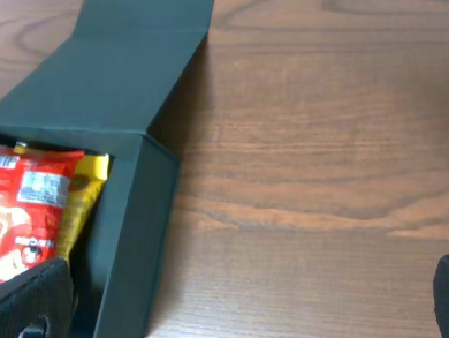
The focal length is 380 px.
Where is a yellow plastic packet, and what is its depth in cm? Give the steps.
Pixel: (91, 172)
Edge pixels: (56, 248), (99, 156)
Size in pixels = sqrt((99 - 56)^2 + (248 - 156)^2) = 102 px
Physical size: about 10.2 cm
Depth = focal length * physical size / size in pixels = 380 * 10.2 / 102 = 38.0 cm
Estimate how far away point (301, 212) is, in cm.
35.8
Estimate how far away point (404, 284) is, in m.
0.32
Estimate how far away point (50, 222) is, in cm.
35.4
